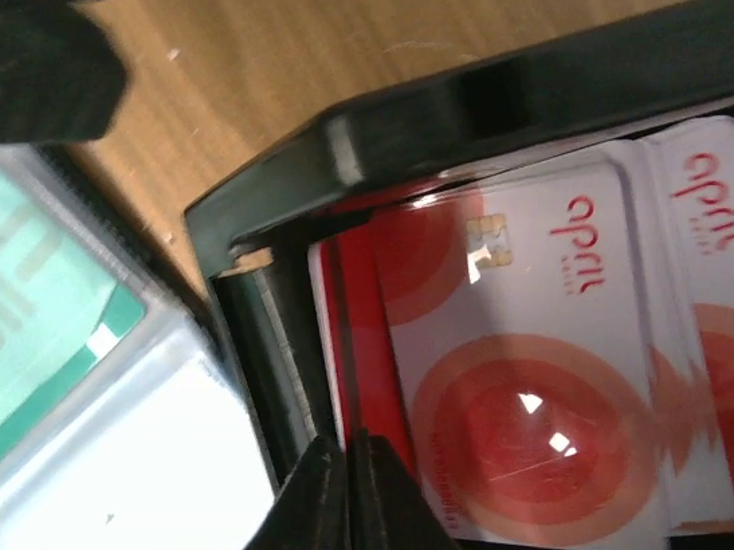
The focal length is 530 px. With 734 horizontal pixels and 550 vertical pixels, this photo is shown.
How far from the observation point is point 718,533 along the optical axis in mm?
112

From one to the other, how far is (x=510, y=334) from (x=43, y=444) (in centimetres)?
12.7

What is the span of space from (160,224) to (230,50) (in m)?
0.048

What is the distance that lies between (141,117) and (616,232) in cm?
11.6

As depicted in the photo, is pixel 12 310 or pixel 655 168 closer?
pixel 655 168

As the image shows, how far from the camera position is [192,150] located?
5.31 inches

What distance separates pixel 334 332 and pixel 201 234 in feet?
0.094

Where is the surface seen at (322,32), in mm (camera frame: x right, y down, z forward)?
(-11, -59, 128)

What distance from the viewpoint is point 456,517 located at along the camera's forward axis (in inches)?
4.69

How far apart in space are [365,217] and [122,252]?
0.220ft

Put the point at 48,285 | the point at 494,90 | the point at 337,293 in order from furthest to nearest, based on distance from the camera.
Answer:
the point at 48,285
the point at 337,293
the point at 494,90

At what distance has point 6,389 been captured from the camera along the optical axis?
0.136 m

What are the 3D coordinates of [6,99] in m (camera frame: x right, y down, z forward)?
(-0.045, -0.022, 0.063)

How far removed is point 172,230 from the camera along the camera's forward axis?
5.44 inches

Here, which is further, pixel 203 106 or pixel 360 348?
pixel 203 106

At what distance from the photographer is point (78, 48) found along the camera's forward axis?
0.062 m

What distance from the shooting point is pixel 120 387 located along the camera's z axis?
135mm

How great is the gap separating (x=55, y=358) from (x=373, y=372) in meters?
0.089

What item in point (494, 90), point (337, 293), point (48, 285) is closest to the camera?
point (494, 90)

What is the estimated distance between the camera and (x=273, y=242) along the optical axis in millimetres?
86

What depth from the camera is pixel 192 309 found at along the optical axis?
0.140 m

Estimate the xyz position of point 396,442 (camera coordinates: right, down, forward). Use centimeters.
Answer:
(0.6, 3.4, 10.7)

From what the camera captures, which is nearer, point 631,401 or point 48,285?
point 631,401
